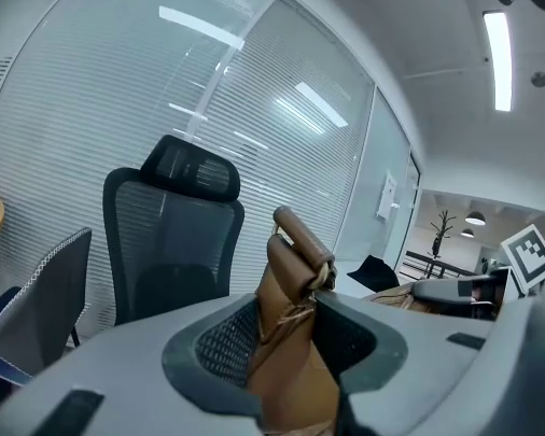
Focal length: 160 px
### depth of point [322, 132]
0.896 m.

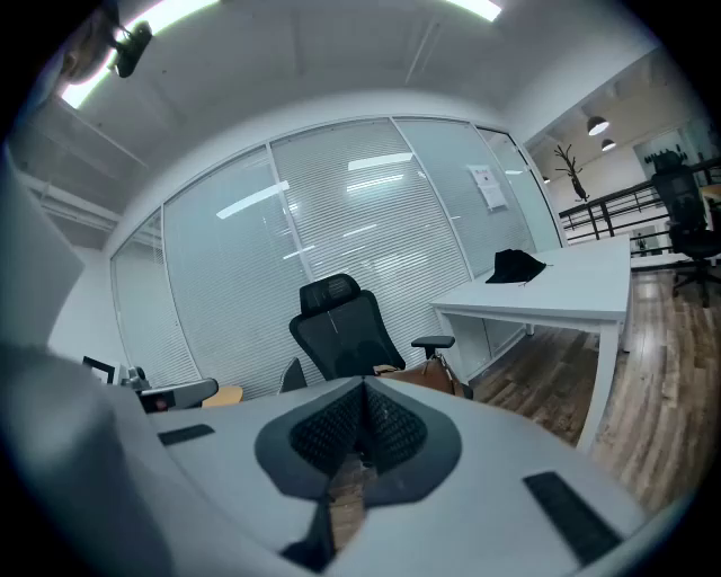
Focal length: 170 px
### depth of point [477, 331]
1.205 m.

